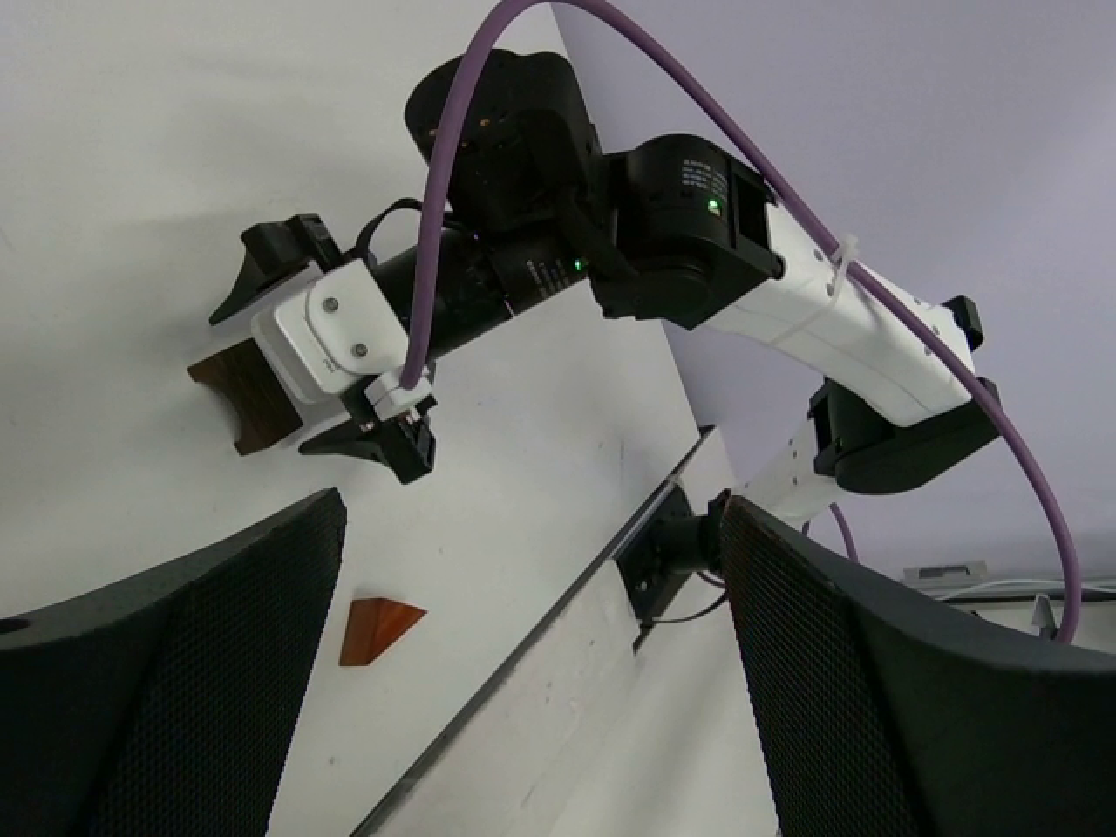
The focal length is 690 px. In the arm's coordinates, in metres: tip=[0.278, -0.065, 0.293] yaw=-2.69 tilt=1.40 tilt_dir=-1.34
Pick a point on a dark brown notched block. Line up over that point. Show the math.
Dark brown notched block: pixel (377, 623)
Spot straight below the gripper: (48, 606)
Gap right in the picture ≈ 0.171 m
Gap up in the picture ≈ 0.011 m (as if seen from straight overhead; perspective puts the point's pixel below the landing spot)
Picture right, in the arm's axes = (cos(yaw), sin(yaw)) = (cos(-2.69), sin(-2.69)) = (-0.900, -0.436)
Picture up, in the arm's axes = (-sin(yaw), cos(yaw)) = (0.436, -0.900)
Move = gap right × picture right + gap up × picture up = 0.171 × (-0.900, -0.436) + 0.011 × (0.436, -0.900) = (-0.149, -0.084) m
Goal = tip + move = (0.278, -0.065) + (-0.149, -0.084) = (0.129, -0.149) m
Distance to move = √((-0.149)² + (-0.084)²) = 0.171 m
Already lined up (within 0.02 m)? 0.171 ≥ 0.02, so no
